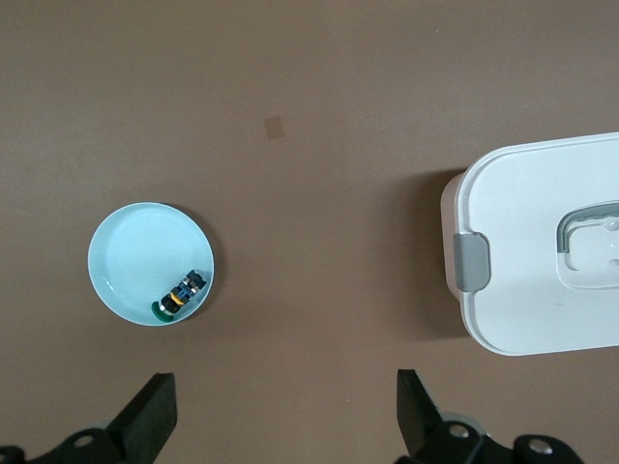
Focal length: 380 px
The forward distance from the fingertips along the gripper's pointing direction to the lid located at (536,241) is 24.6 cm.
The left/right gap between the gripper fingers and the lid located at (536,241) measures 25.4 cm to the right.
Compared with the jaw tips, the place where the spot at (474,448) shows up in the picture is lower.
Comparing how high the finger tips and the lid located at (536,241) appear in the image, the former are lower.
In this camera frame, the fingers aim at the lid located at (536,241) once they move up.
